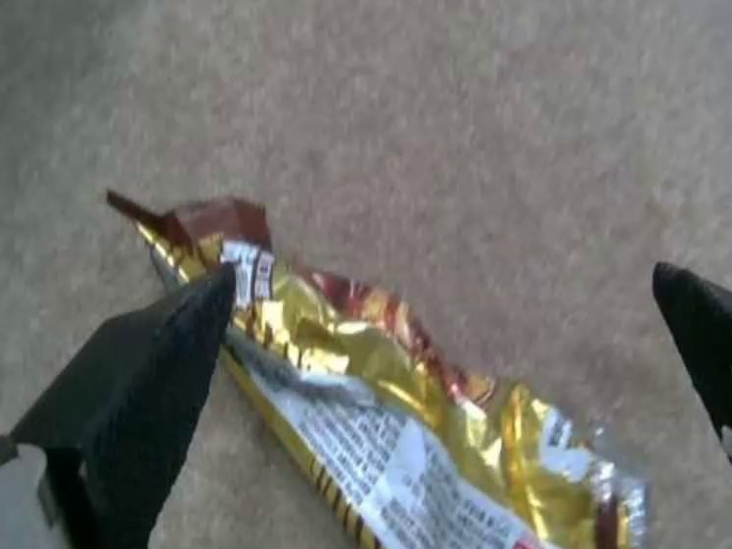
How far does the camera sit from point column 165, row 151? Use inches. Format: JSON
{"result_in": 9}

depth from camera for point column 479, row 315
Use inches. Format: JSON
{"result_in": 7}

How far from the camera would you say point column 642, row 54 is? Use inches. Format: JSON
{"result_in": 9}

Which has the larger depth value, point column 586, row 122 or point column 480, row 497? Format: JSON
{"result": "point column 586, row 122"}

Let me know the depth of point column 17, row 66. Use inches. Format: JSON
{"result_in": 11}

